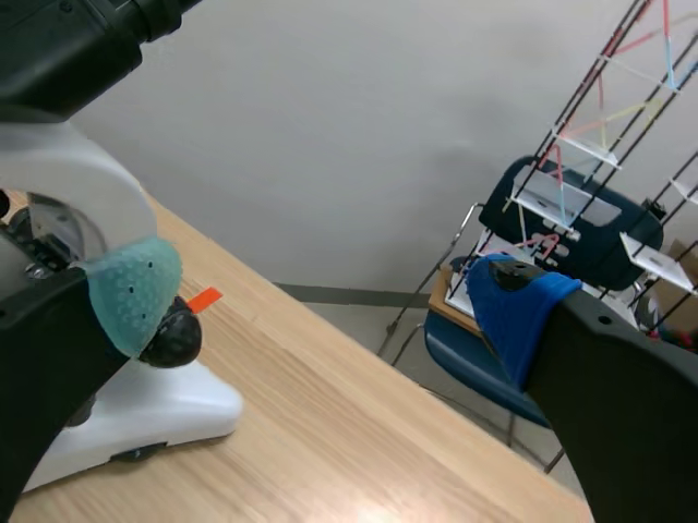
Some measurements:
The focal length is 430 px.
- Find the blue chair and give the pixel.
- (468,359)
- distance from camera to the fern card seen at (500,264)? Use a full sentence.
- This image doesn't seem to have a fern card in it.
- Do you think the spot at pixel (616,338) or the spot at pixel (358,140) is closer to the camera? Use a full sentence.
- Between the spot at pixel (616,338) and the spot at pixel (358,140), the one that comes first in depth is the spot at pixel (616,338).
